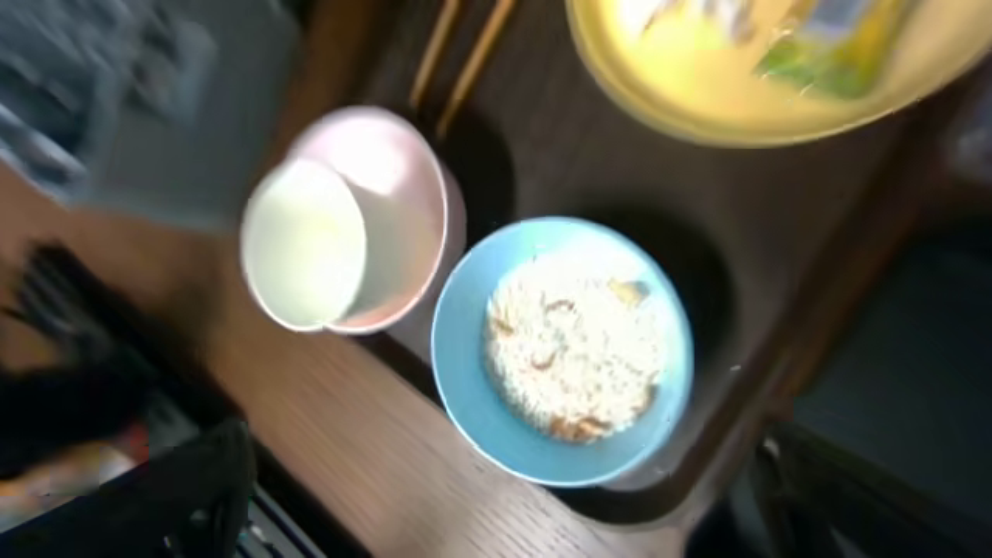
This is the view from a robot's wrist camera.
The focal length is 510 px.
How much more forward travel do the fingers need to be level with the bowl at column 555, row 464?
10.5 cm
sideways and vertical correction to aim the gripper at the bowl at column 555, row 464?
right: 2.9 cm and down: 10.5 cm
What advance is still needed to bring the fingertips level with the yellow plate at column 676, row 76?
19.1 cm
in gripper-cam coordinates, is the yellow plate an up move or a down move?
up
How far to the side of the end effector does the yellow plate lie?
right: 8.9 cm
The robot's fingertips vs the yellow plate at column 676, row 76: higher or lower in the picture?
lower
